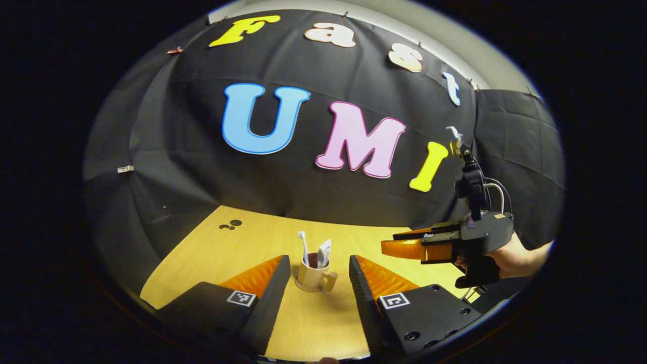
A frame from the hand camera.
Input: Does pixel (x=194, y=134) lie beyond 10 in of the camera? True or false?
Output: True.
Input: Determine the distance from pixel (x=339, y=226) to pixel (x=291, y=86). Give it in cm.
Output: 76 cm.
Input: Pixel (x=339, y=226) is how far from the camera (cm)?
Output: 79 cm.
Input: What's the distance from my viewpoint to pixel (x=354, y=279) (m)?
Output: 0.11 m.
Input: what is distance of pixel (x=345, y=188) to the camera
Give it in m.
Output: 0.72 m.
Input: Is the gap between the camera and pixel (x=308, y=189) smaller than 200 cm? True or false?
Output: True.
